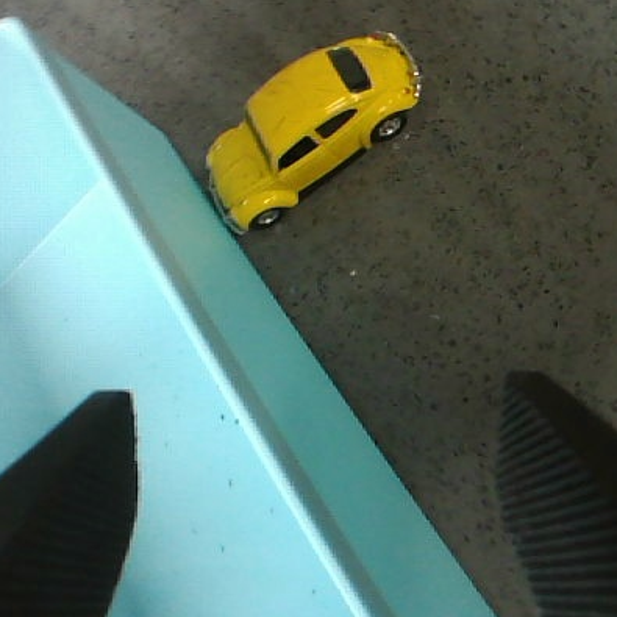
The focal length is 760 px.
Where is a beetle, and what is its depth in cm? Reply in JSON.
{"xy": [314, 131], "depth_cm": 32.9}
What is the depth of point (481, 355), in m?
0.303
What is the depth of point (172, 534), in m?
0.346
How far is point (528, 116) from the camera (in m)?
0.318
